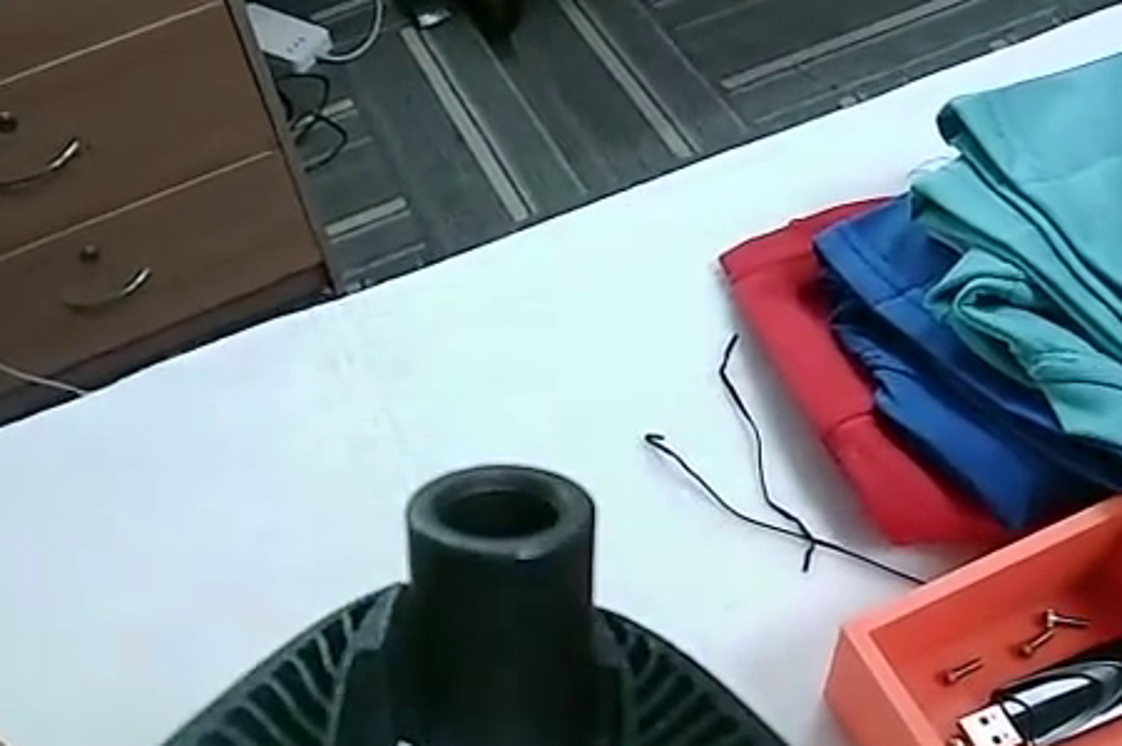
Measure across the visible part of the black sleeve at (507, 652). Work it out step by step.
Real size ~ 2.2 cm
Edge pixels: (404, 649), (596, 655)
Size in the image = sqrt((596 - 404)**2 + (655 - 649)**2) = 192 px
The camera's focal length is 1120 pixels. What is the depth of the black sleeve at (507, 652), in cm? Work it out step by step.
Distance = focal length * real size / size in the image = 1120 * 2.2 / 192 = 12.8 cm
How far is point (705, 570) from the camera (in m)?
0.36
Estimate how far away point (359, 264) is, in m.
1.34
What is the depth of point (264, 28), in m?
1.56
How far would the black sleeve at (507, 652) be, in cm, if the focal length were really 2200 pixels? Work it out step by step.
Distance = focal length * real size / size in the image = 2200 * 2.2 / 192 = 25.2 cm
